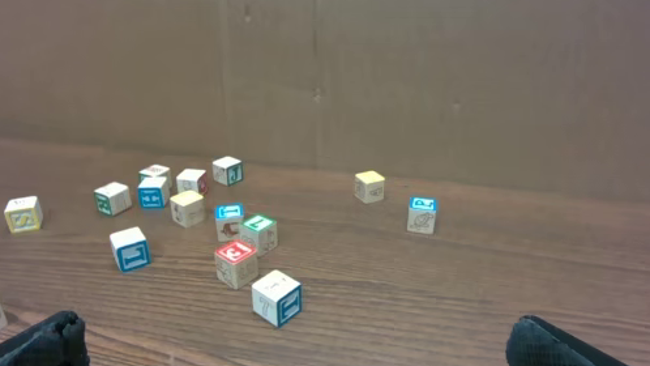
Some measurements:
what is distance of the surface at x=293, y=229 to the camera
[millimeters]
Estimated at 495mm.
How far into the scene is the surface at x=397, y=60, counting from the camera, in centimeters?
The depth is 56.7cm.
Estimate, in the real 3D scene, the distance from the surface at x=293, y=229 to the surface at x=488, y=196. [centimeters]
Just about 27.0cm.
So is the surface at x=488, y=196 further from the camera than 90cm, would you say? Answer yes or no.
No
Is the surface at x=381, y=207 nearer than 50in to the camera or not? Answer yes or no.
Yes
